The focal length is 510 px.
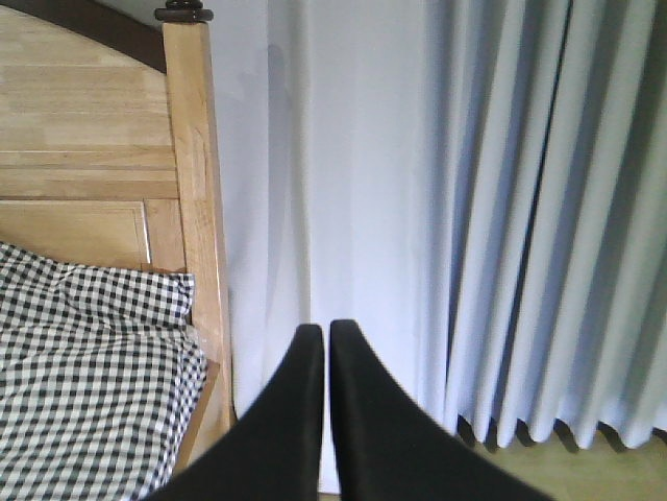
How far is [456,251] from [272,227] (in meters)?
0.421

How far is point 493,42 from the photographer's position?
1.008m

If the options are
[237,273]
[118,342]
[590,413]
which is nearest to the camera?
[118,342]

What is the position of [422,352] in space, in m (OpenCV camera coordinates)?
(0.242, 0.294, 1.238)

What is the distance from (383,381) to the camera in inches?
3.57

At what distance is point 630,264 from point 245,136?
2.886 ft

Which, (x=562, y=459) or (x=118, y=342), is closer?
(x=118, y=342)

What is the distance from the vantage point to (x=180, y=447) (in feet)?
2.630

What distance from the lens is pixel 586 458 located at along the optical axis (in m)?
1.339

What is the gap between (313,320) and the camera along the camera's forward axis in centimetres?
102.0

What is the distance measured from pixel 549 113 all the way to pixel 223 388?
85.4 cm

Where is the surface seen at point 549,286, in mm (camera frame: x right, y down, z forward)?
(531, 134, 1212)

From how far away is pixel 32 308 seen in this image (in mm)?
859

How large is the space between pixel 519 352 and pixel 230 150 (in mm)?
805

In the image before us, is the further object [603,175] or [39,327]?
[603,175]

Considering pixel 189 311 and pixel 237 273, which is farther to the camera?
pixel 237 273

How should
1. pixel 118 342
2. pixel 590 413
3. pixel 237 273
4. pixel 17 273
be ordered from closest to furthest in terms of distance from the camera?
pixel 118 342, pixel 17 273, pixel 237 273, pixel 590 413

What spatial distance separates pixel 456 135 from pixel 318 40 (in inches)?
13.24

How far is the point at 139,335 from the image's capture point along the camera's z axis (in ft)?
2.851

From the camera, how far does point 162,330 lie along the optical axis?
90.9cm

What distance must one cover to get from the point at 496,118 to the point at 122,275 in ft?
2.561

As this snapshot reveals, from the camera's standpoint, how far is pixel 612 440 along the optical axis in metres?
1.399

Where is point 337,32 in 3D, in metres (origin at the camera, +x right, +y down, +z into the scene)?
(0.028, -0.346, 0.918)
